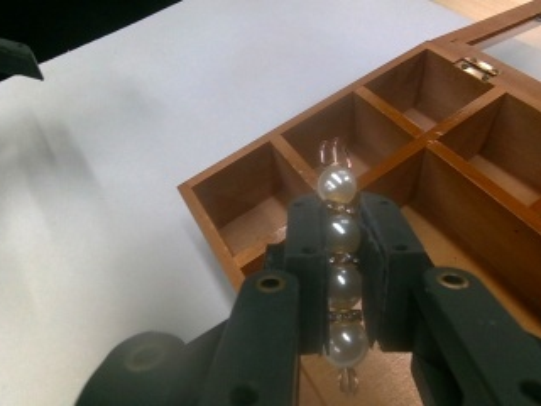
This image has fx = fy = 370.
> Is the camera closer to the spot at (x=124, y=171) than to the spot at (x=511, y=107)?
No.
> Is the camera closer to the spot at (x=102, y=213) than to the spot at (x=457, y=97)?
No.
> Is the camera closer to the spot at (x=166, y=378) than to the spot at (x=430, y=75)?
Yes.
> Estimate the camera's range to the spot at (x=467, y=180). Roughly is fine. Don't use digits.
Eighteen centimetres.
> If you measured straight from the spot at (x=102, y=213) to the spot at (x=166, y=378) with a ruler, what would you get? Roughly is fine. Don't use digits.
Twenty-six centimetres.
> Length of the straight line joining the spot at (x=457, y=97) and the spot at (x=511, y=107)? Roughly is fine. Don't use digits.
Four centimetres.
